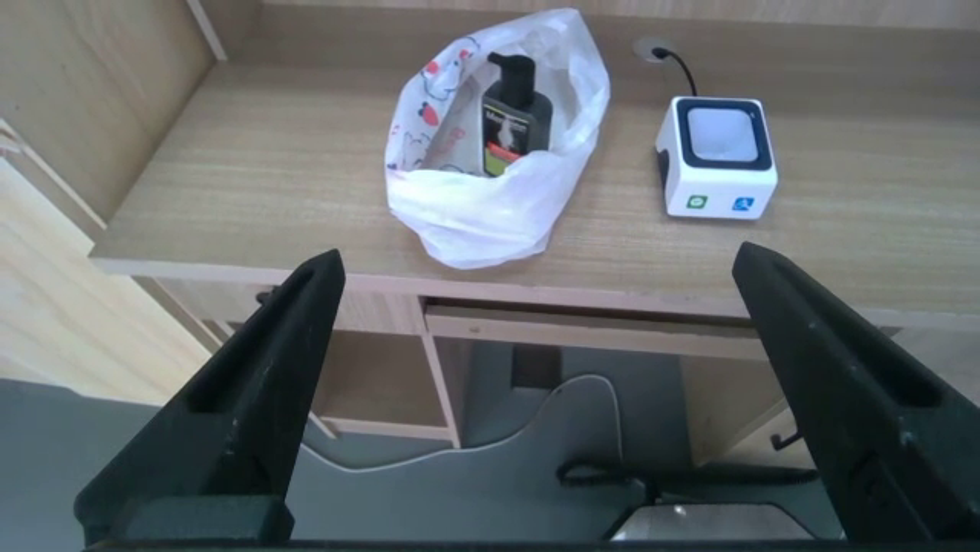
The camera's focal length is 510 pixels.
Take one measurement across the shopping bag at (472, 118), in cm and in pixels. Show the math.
Physical size ≈ 20.9 cm
Endpoints: (406, 85), (581, 172)
Size in the image = √((581 - 406)² + (172 - 85)²) = 195 px
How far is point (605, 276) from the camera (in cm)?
47.8
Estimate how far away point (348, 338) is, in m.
1.095
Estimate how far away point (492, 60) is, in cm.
44.9
